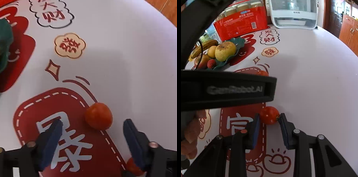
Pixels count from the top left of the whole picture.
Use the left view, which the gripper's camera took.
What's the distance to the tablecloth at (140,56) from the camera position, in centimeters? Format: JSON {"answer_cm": 20}
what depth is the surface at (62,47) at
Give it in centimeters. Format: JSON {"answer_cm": 17}
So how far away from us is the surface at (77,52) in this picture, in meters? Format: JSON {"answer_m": 0.17}
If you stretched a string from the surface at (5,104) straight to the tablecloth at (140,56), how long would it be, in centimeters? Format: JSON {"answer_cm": 23}
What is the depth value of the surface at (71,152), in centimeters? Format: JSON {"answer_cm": 12}
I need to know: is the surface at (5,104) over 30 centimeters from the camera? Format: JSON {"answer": false}
